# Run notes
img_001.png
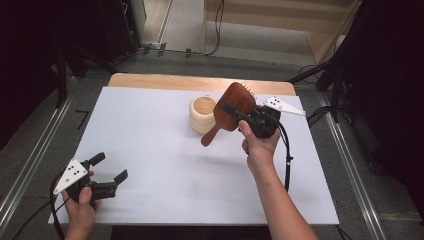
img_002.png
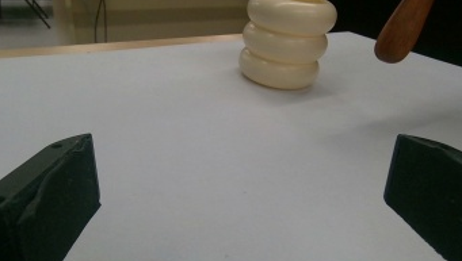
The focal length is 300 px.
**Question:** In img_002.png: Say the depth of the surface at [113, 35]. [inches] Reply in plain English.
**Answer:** The surface at [113, 35] sits about 59.0 inches away.

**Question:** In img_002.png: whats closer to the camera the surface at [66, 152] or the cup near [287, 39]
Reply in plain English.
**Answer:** The surface at [66, 152] is in front.

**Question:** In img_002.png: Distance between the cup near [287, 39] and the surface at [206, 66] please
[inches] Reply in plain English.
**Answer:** Approximately 4.6 inches.

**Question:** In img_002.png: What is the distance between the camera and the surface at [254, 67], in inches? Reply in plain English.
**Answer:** Its depth is about 14.3 inches.

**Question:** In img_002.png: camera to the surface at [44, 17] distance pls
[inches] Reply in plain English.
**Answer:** Looks like 110.3 inches.

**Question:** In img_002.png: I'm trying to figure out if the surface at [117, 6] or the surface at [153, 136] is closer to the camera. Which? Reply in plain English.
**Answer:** Pretty sure it's the surface at [153, 136].

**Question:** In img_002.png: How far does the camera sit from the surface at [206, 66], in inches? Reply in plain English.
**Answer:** It's about 15.8 inches away.

